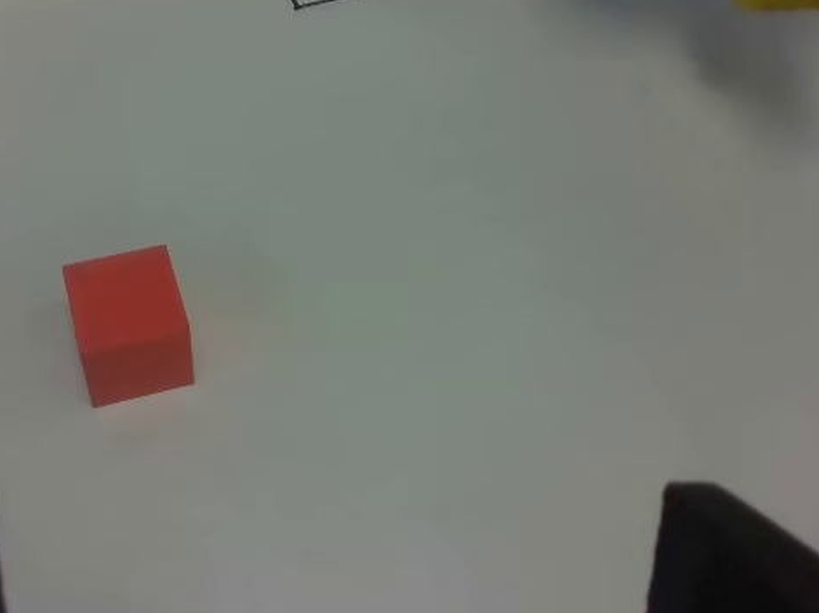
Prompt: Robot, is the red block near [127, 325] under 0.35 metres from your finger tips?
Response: yes

